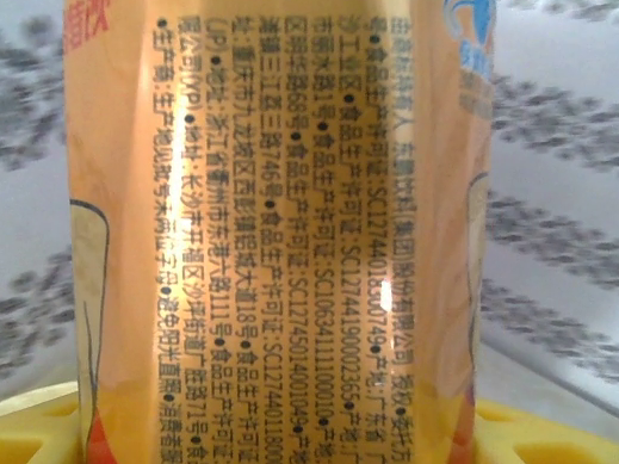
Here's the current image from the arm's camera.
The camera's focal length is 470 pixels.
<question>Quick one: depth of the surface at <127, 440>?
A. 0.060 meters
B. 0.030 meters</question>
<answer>A.</answer>
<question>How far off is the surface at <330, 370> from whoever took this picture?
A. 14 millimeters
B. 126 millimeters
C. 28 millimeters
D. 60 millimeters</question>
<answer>D.</answer>
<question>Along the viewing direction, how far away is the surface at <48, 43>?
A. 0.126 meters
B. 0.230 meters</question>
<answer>B.</answer>
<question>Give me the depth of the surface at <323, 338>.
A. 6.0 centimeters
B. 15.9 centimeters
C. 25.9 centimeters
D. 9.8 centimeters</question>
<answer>A.</answer>
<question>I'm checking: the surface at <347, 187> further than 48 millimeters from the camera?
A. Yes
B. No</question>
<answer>A.</answer>
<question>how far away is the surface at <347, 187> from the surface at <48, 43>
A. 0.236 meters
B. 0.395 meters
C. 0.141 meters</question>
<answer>A.</answer>
